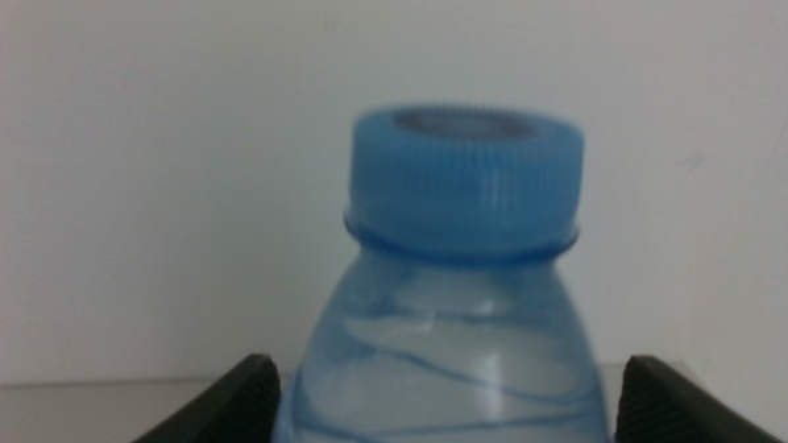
aim check on the bottle at (453, 383), tolerance 3.6 centimetres
=> No.
Does the TCP fall short of the bottle at (453, 383) after 30 centimetres along its heading?
=> No.
